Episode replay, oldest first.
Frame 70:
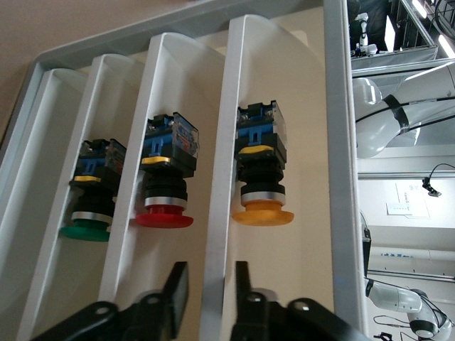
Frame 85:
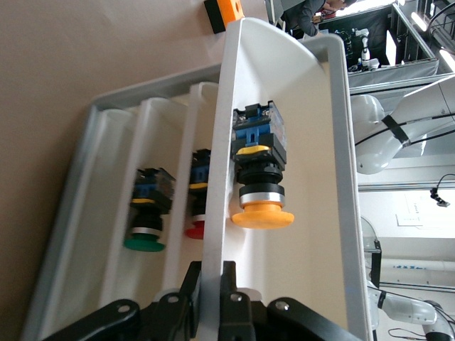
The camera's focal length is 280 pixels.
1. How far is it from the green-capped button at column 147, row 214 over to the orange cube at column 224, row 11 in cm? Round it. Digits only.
57
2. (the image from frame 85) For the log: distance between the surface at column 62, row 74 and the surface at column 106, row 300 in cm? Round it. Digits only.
25
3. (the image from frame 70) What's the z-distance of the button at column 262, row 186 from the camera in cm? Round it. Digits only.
17
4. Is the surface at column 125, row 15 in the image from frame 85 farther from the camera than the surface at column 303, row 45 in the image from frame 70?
yes
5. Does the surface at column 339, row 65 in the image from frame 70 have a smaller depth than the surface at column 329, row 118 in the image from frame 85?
yes
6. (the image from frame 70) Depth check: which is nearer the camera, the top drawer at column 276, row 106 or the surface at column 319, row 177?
top drawer at column 276, row 106
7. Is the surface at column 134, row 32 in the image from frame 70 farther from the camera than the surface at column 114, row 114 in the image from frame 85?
no
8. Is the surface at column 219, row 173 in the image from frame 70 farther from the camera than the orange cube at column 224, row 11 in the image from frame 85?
no
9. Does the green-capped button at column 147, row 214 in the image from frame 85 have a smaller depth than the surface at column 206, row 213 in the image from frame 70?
no
